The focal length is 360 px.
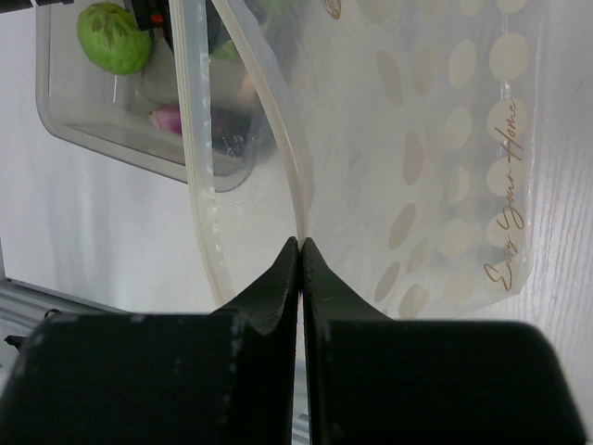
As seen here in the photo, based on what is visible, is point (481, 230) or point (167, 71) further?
point (167, 71)

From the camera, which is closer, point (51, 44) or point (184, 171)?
point (184, 171)

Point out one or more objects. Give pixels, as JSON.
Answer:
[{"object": "zipper strip", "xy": [279, 120]}]

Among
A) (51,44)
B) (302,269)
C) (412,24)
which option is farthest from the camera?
(51,44)

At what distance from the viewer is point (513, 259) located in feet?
1.079

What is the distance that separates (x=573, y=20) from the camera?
0.302m

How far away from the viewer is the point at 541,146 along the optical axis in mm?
313

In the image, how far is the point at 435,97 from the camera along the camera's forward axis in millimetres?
331

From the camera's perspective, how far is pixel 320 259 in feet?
0.398

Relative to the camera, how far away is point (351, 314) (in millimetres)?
78

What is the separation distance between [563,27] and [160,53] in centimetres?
41.8

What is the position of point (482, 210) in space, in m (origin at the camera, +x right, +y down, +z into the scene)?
(0.169, 0.010, 0.333)

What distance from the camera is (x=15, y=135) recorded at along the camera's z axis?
0.630 meters

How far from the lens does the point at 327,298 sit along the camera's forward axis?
0.089m

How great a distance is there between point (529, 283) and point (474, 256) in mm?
53

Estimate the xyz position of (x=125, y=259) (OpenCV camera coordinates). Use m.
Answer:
(-0.253, 0.087, 0.544)

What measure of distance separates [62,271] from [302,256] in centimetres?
63.9

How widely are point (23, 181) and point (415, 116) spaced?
0.650 metres
